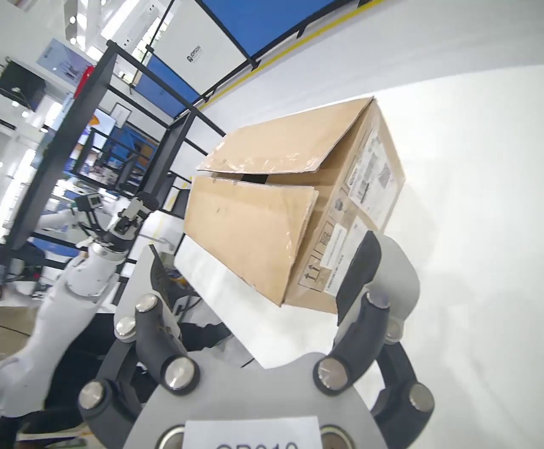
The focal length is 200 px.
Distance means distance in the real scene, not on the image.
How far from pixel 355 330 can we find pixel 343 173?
0.588 ft

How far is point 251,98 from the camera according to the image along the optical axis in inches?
94.20

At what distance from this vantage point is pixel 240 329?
424mm

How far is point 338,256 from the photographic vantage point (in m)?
0.246

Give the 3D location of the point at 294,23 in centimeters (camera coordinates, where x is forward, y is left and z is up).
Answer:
(208.9, -32.5, 217.2)

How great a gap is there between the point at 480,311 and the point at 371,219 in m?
0.153

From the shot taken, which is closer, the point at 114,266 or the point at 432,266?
the point at 432,266

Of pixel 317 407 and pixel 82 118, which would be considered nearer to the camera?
pixel 317 407

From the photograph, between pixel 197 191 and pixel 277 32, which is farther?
pixel 277 32

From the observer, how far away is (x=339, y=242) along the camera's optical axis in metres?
0.240

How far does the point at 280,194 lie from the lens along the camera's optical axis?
0.772 ft

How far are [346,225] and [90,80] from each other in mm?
954

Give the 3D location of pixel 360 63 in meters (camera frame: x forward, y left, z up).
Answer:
(1.386, -0.683, 1.136)

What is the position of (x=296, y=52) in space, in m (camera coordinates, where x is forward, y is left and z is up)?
(2.119, -0.334, 1.846)

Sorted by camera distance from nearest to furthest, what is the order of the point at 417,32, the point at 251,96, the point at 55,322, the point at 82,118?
the point at 55,322, the point at 82,118, the point at 417,32, the point at 251,96

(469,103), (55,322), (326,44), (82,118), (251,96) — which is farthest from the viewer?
(251,96)

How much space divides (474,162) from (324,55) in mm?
2064

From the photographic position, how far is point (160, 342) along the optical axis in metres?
0.067

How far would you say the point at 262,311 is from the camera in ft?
1.333

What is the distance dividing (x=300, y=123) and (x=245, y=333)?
0.394 metres

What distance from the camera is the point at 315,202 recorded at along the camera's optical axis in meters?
0.220

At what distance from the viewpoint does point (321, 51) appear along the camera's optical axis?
1799 millimetres

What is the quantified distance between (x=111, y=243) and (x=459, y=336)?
632 mm
